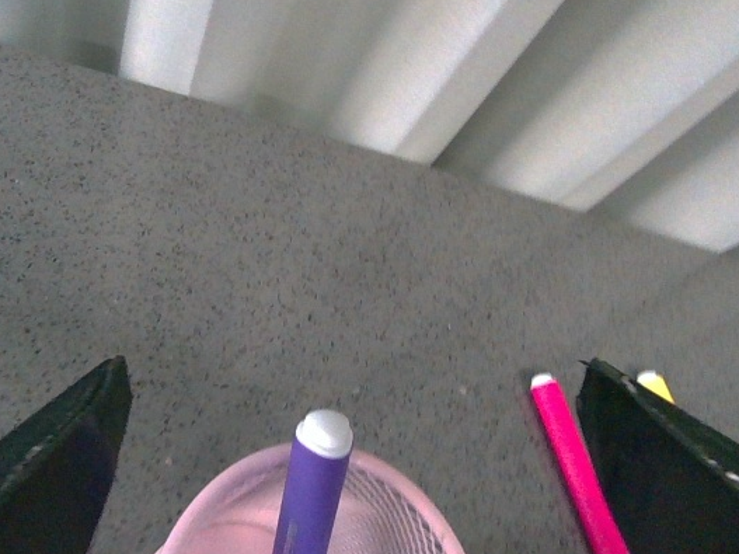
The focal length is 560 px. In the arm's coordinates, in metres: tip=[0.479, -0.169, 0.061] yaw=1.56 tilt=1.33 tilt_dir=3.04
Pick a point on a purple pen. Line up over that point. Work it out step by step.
Purple pen: pixel (309, 509)
Going straight down, the gripper lands at: (243, 504)
Error right in the picture ≈ 0.014 m
Error up in the picture ≈ -0.002 m
Picture right, in the arm's axes = (cos(yaw), sin(yaw)) = (cos(1.56), sin(1.56)) = (0.011, 1.000)
Picture up, in the arm's axes = (-sin(yaw), cos(yaw)) = (-1.000, 0.011)
Move = error right × picture right + error up × picture up = 0.014 × (0.011, 1.000) + (-0.002) × (-1.000, 0.011) = (0.002, 0.014) m
Goal = tip + move = (0.479, -0.169) + (0.002, 0.014) = (0.481, -0.155) m
Length of the move = √(0.002² + 0.014²) = 0.014 m
Already lined up (within 0.02 m)? 0.014 < 0.02, so yes
